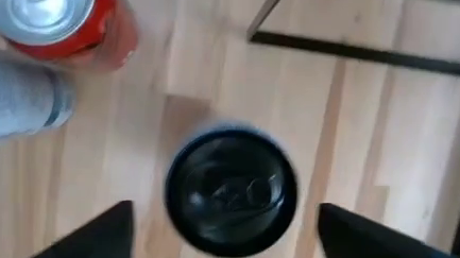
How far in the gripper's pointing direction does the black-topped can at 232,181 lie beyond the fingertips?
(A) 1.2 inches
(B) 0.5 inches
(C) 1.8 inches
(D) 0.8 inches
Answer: (A) 1.2 inches
